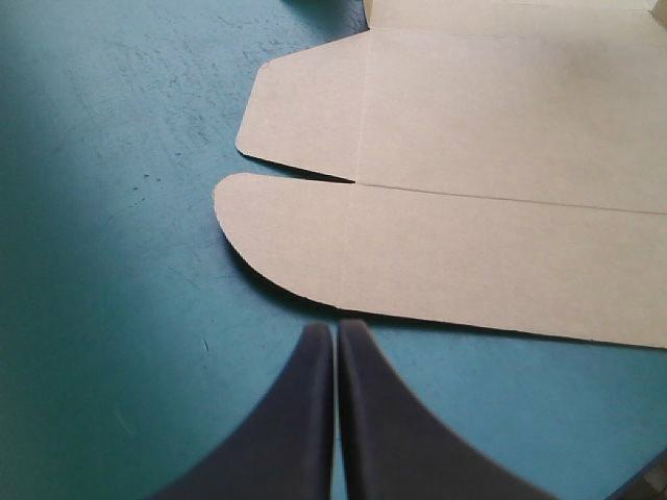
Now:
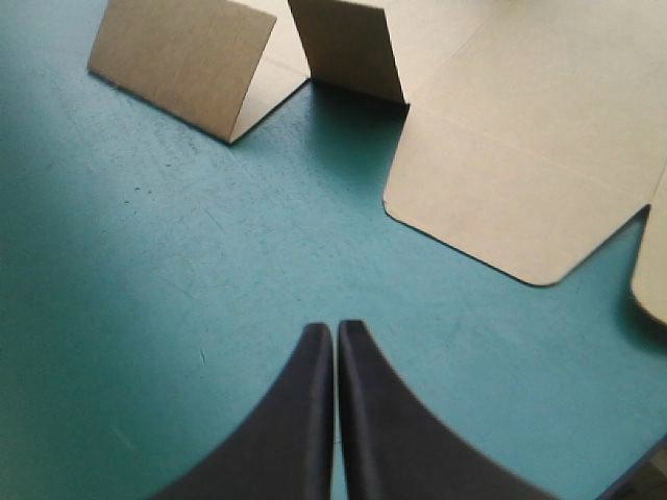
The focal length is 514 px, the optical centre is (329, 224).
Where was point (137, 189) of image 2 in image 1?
[146, 176]
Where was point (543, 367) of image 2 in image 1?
[545, 373]
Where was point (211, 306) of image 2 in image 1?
[216, 297]
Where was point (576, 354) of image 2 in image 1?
[579, 363]
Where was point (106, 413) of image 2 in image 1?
[108, 397]
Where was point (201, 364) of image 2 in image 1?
[205, 353]
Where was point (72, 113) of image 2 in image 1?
[83, 96]
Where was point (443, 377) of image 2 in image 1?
[445, 379]
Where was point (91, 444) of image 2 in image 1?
[91, 427]
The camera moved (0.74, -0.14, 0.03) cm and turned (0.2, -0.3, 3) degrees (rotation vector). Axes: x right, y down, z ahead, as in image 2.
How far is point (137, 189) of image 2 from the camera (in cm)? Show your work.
Match in image 1: (146, 176)
Lens distortion: small
Without the rotation = (146, 176) rotated by (-0.2, 0.3, -3) degrees = (147, 187)
Shift in x = 147 - 137 = 10 px
Pixels from centre = 147 - 329 = -182 px
Depth = (focal length * move right - pixels from centre * move ahead) / shift = (514 * 0.74 - (-182) * 0.03) / 10 = (380.36 - (-5.46)) / 10 = 385.82 / 10 = 38.6 cm
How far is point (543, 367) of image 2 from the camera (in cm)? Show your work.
Match in image 1: (545, 373)
Lens distortion: small
Without the rotation = (545, 373) rotated by (-0.2, 0.3, -3) degrees = (556, 364)
Shift in x = 556 - 543 = 13 px
Pixels from centre = 556 - 329 = 227 px
Depth = (focal length * move right - pixels from centre * move ahead) / shift = (514 * 0.74 - 227 * 0.03) / 13 = (380.36 - 6.81) / 13 = 373.55 / 13 = 28.7 cm
